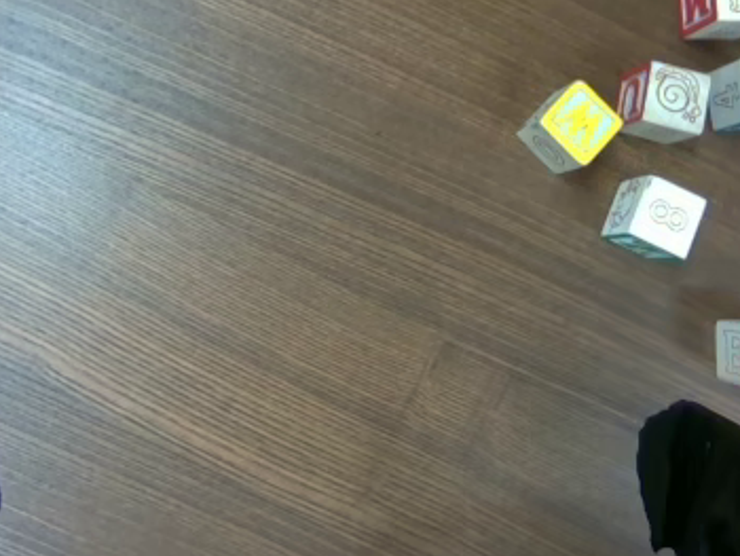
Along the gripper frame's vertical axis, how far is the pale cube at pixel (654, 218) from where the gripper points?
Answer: 7.5 cm down
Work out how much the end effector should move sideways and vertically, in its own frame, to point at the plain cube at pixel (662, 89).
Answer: 15.6 cm to the right / 2.4 cm down
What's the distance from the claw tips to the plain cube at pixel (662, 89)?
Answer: 28.6 cm
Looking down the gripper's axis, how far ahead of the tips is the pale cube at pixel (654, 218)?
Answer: 20.6 cm
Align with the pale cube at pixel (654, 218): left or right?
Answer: right
